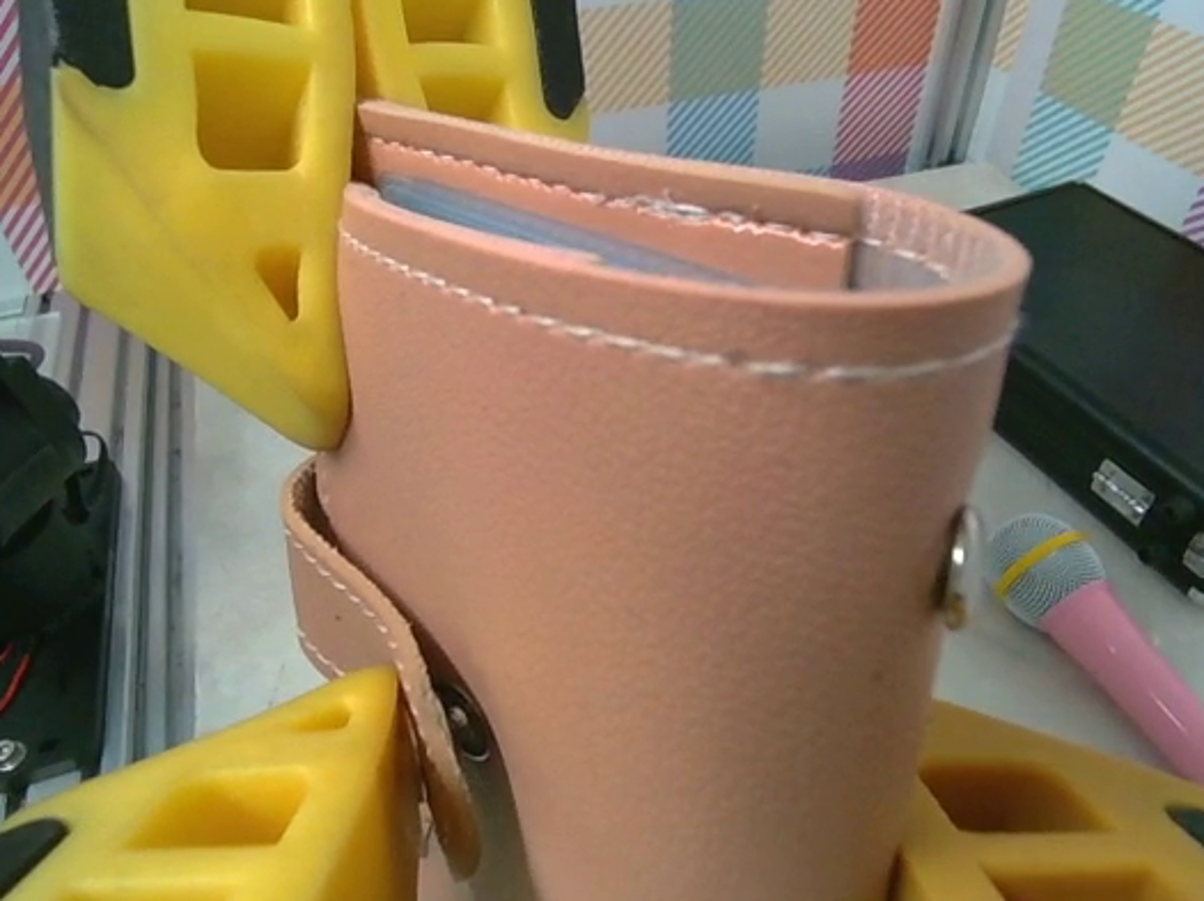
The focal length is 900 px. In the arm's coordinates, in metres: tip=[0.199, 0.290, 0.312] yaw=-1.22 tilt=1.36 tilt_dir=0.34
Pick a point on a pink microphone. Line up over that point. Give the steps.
Pink microphone: pixel (1115, 633)
Spot straight below the gripper: (614, 723)
Offset right in the image ≈ 0.240 m
Offset up in the image ≈ 0.196 m
Image right, in the arm's axes = (cos(yaw), sin(yaw)) = (cos(-1.22), sin(-1.22)) = (0.344, -0.939)
Image up, in the arm's axes = (-sin(yaw), cos(yaw)) = (0.939, 0.344)
Move = offset right × image right + offset up × image up = 0.240 × (0.344, -0.939) + 0.196 × (0.939, 0.344) = (0.267, -0.158) m
Target = tip + move = (0.199, 0.290) + (0.267, -0.158) = (0.466, 0.132) m
Distance to move = √(0.267² + (-0.158)²) = 0.310 m
Already lined up (within 0.02 m)? 0.310 ≥ 0.02, so no
